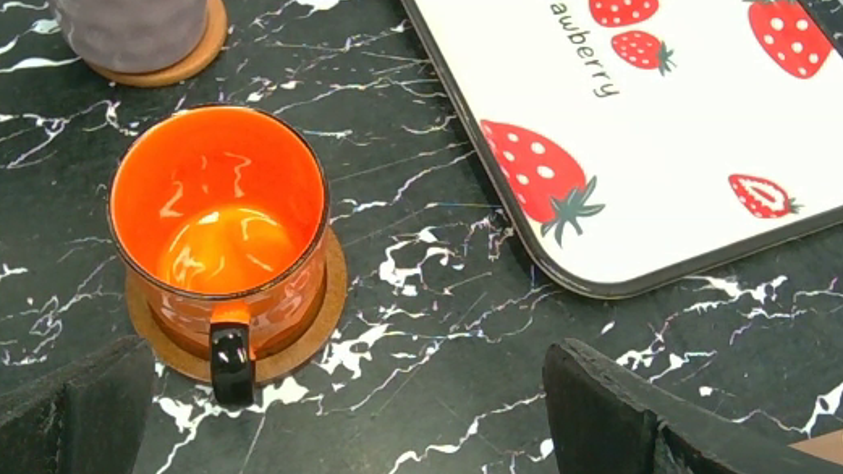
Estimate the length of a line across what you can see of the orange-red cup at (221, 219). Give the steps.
Real size ≈ 11.1 cm
Opposite edges: (149, 129), (306, 326)
Apparent size = sqrt((306 - 149)^2 + (326 - 129)^2) = 252 px
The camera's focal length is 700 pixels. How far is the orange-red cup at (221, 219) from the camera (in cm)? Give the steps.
Distance = focal length * real size / apparent size = 700 * 11.1 / 252 = 30.8 cm
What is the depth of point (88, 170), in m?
0.379
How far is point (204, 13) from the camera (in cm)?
39.3
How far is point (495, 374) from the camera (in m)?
0.357
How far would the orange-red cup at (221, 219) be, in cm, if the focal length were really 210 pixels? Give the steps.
Distance = focal length * real size / apparent size = 210 * 11.1 / 252 = 9.2 cm
